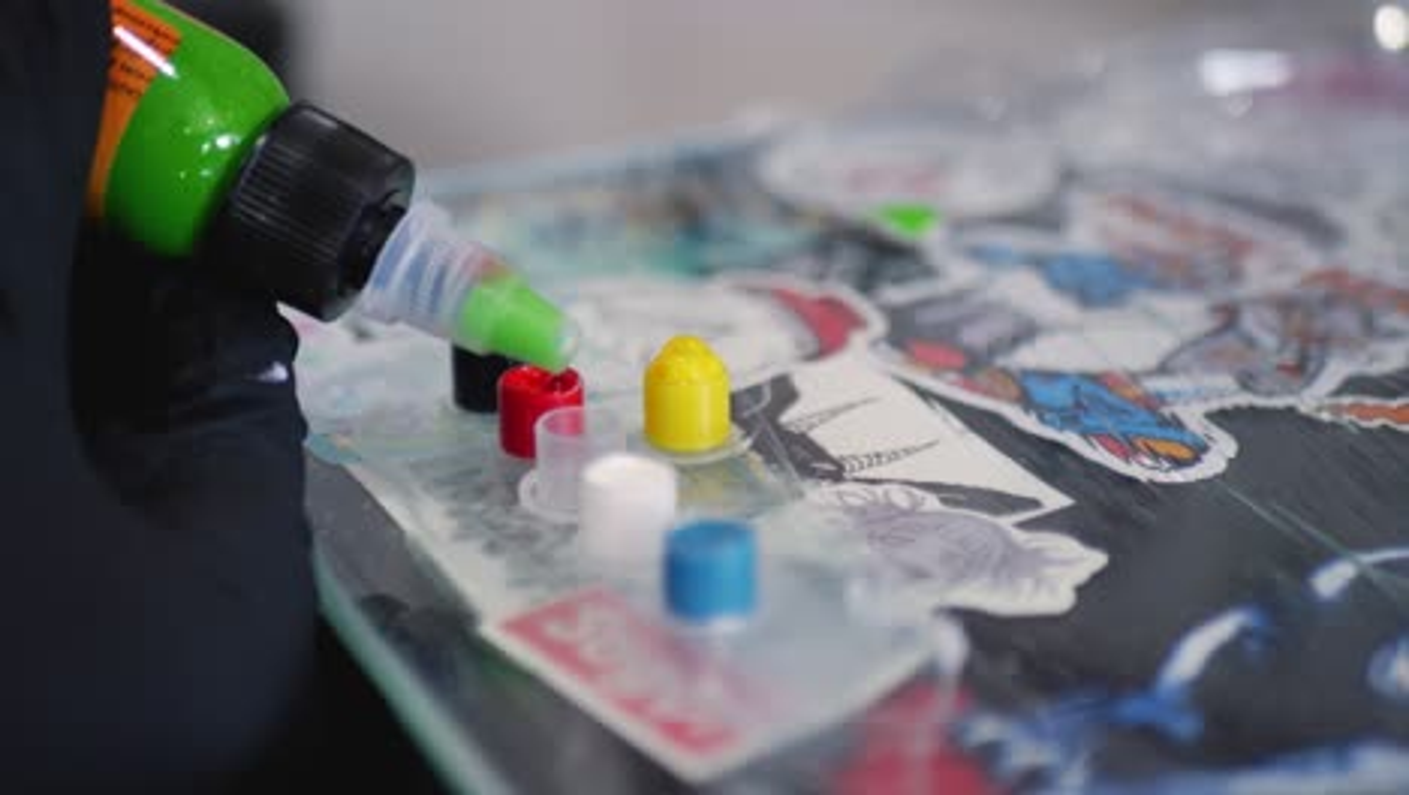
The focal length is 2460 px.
The black bottle cap near (311, 212) lies at roughly 29.6cm from the camera.
The z-distance from the camera to the small plastic cap near (516, 323) is 30.6cm.
In the real scene, the yellow ink cap near (687, 399) and the small plastic cap near (516, 323) are separated by 2.3cm, point to point.
Measured in 3D, the distance from the ink bottle nozzle near (465, 293) to the black bottle cap near (311, 212) is 2.2cm.
The photo places the blue ink cap near (712, 570) at a depth of 27.0cm.
Between the ink bottle nozzle and the spot at (775, 685), the more distant from the lens is the ink bottle nozzle.
A straight line from the blue ink cap near (712, 570) to the spot at (976, 371) would be 8.8cm long.
